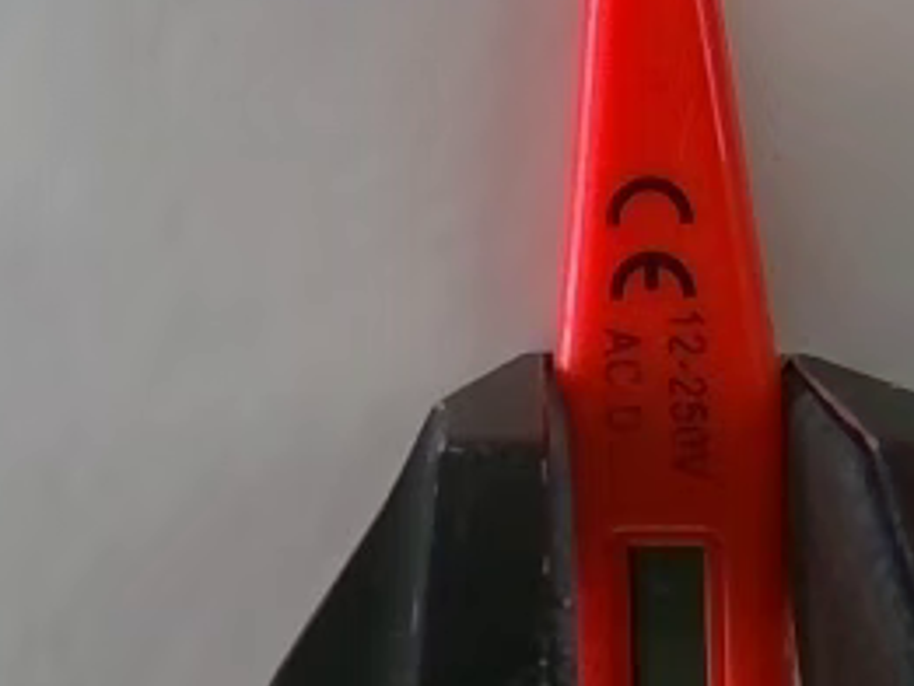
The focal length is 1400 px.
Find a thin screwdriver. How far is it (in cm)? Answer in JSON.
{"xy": [670, 379], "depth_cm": 9.3}
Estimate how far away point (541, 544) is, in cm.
7.3
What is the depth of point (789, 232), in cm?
10.4
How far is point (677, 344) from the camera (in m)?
0.093
